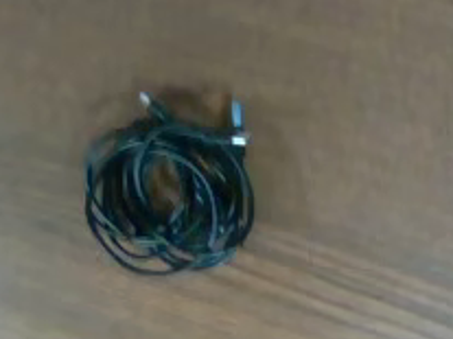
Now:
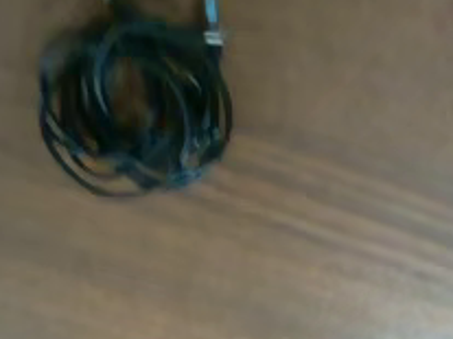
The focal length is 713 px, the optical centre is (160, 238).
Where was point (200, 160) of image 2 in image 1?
[225, 245]
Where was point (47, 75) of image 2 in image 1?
[92, 168]
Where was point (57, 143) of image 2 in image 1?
[100, 226]
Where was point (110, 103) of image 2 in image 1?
[147, 193]
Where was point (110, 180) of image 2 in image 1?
[145, 260]
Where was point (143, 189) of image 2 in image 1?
[174, 269]
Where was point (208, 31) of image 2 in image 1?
[234, 133]
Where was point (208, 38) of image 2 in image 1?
[234, 139]
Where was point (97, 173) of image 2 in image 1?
[133, 254]
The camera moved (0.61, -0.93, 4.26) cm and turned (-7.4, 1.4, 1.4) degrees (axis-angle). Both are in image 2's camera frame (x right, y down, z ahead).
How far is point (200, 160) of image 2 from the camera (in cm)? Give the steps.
Same point in image 1: (225, 245)
Lens distortion: small
Corrected for the turn = (225, 245) rotated by (7.4, -1.4, -1.4) degrees = (207, 151)
Shift in y = 151 - 160 = -9 px, too small to triangulate
Depth by eye: about 34.2 cm
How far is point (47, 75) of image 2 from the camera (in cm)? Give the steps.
Same point in image 1: (92, 168)
Lens distortion: small
Corrected for the turn = (92, 168) rotated by (7.4, -1.4, -1.4) degrees = (70, 75)
Shift in x = 70 - 47 = 23 px
Pixels from centre = 70 - 160 = -90 px
Depth = (focal length * move right - pixels from centre * move ahead) / shift = (713 * 0.61 - (-90) * 4.26) / 23 = (434.93 - (-383.4)) / 23 = 818.33 / 23 = 35.6 cm
